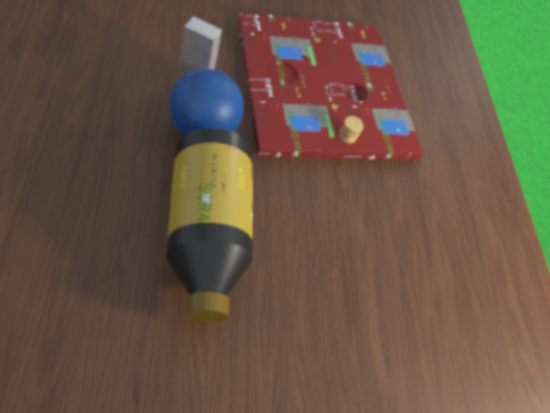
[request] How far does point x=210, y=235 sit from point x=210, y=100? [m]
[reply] 0.128 meters
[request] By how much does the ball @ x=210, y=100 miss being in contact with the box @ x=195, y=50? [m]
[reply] 0.007 meters
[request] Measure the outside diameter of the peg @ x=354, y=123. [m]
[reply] 0.019 meters
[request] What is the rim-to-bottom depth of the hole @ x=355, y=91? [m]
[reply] 0.008 meters
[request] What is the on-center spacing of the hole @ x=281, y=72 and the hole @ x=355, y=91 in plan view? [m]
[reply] 0.083 meters
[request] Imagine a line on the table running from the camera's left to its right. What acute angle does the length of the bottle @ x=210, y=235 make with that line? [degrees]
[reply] 88°
